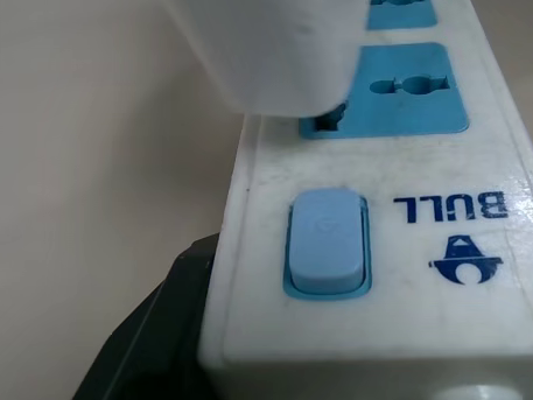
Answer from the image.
Of the blue switch at (329, 241) and the blue socket at (412, 98), the one farther from the camera is the blue socket.
In camera coordinates, the power strip at (393, 239) has a depth of 7 centimeters.
